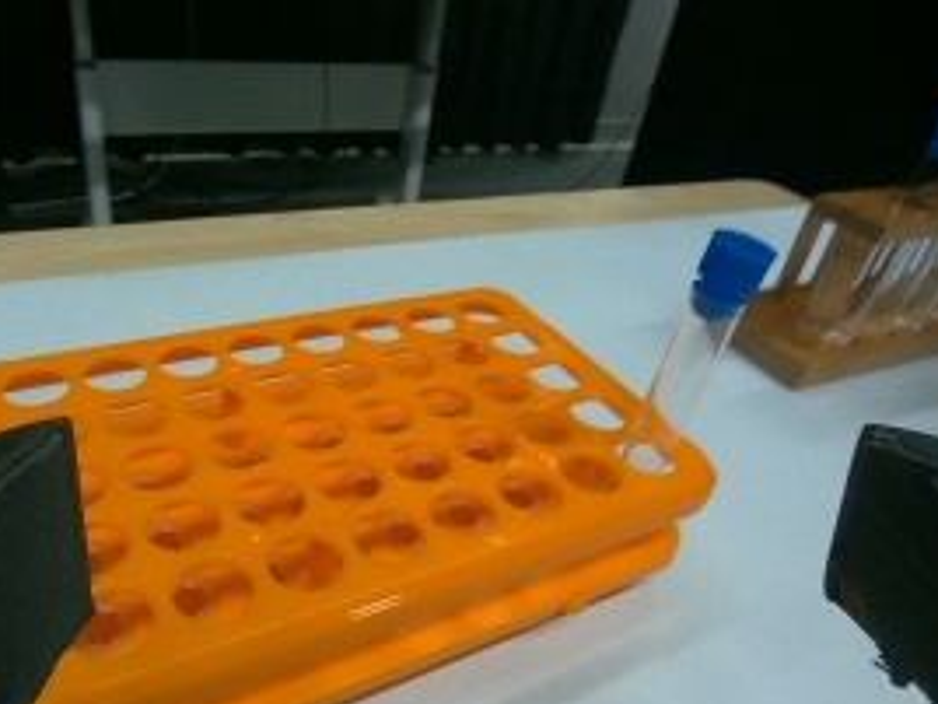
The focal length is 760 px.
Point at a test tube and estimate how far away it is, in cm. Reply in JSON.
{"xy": [736, 257], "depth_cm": 18.3}
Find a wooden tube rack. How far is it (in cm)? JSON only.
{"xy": [866, 218], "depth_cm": 32.2}
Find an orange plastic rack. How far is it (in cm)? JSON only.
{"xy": [365, 499], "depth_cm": 20.9}
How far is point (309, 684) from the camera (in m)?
0.18
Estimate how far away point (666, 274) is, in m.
0.46
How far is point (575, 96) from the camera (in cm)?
257.8
